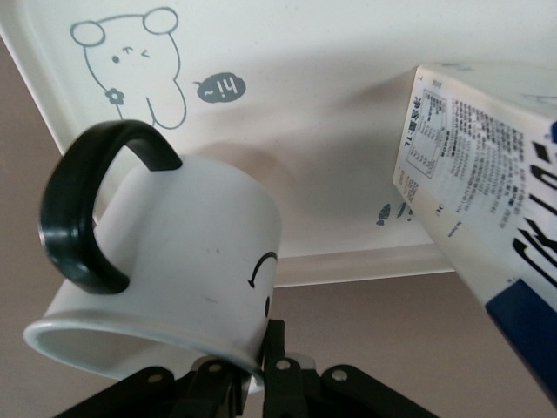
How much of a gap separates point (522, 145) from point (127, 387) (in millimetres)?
148

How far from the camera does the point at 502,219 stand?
4.80 inches

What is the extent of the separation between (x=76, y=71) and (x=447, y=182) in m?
0.207

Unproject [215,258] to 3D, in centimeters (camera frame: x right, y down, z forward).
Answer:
(-2.4, 1.6, 12.1)

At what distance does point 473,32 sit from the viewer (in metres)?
0.173

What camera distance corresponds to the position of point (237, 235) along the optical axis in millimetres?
133

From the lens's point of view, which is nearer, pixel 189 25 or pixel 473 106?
pixel 473 106

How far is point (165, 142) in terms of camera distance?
0.130 meters

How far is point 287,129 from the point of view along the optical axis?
0.202 m

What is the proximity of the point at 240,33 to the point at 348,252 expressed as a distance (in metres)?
0.157

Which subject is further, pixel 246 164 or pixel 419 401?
pixel 419 401

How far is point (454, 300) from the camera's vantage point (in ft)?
0.868

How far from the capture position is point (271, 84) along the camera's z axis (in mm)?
189

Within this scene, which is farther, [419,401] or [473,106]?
[419,401]

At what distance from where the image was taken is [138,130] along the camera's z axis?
111mm

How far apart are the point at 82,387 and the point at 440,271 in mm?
364

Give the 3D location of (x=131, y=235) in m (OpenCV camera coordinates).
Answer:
(-0.052, 0.008, 0.117)

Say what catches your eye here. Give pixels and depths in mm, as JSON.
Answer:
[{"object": "cup", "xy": [166, 279], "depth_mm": 108}]
